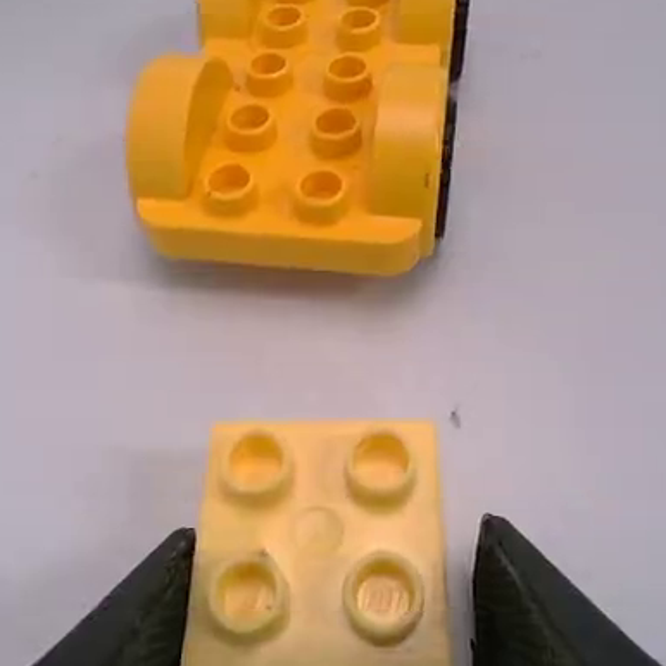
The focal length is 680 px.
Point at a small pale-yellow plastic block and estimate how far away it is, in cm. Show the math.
Location: (316, 599)
Opposite edges: (194, 571), (444, 571)
Size in the image = 444 - 194 = 250 px
Real size ≈ 3.0 cm
Depth = focal length · real size / size in the image = 680 · 3.0 / 250 = 8.2 cm
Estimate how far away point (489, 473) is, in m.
0.109
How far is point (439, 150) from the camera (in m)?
0.110
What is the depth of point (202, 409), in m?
0.119
